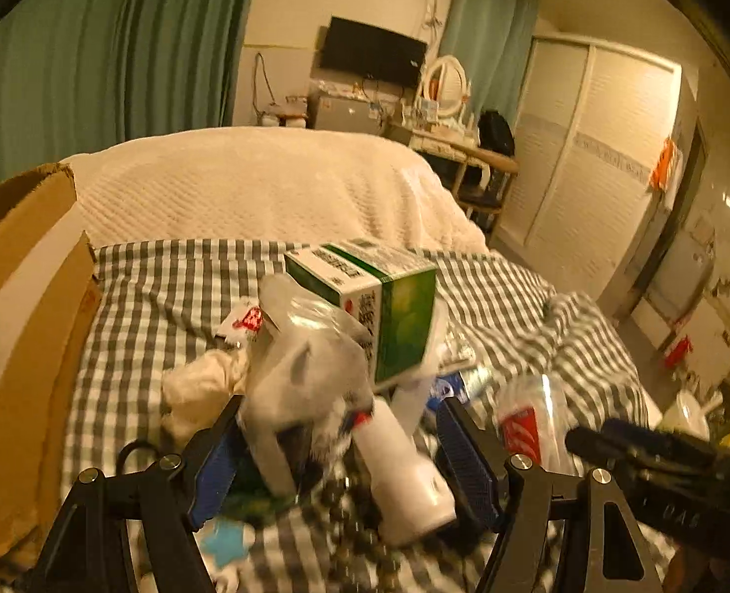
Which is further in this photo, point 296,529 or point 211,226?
point 211,226

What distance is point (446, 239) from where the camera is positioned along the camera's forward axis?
0.439 meters

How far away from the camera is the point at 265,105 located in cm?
170.5

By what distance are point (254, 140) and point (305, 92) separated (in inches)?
67.91

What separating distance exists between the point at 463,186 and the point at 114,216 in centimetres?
191.1

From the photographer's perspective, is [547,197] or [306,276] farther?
[547,197]

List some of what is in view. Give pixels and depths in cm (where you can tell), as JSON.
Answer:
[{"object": "open cardboard box", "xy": [23, 328]}, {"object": "white bottle", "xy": [400, 477], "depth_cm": 14.4}]

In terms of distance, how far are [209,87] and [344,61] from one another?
0.931 m

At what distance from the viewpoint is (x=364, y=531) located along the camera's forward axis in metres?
0.135

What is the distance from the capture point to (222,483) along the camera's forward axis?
0.071 metres

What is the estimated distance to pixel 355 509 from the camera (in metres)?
0.148

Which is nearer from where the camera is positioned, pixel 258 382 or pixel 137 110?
pixel 258 382

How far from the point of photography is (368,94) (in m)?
1.845

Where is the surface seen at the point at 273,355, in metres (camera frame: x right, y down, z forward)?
(-0.031, 0.020, 0.099)

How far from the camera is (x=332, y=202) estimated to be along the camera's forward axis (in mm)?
407

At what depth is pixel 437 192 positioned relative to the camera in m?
0.536

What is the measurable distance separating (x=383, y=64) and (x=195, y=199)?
2073 millimetres

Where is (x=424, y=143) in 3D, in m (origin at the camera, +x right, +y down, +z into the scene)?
(0.394, -0.990, 1.782)
